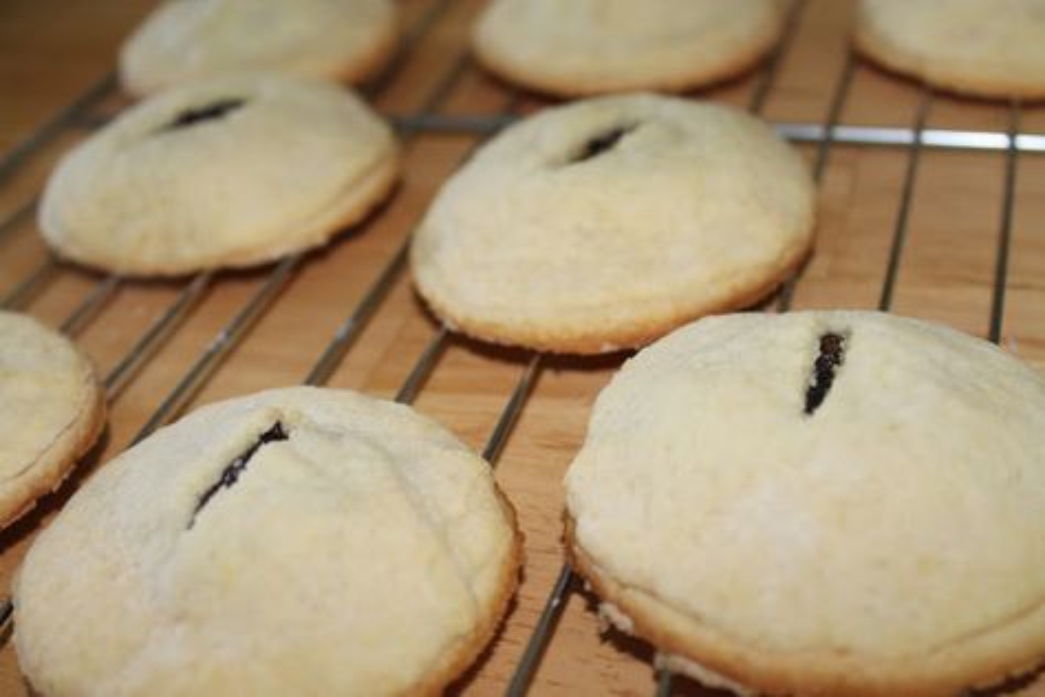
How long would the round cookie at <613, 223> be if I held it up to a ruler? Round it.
7 centimetres
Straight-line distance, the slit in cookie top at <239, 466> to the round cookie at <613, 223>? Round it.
8 centimetres
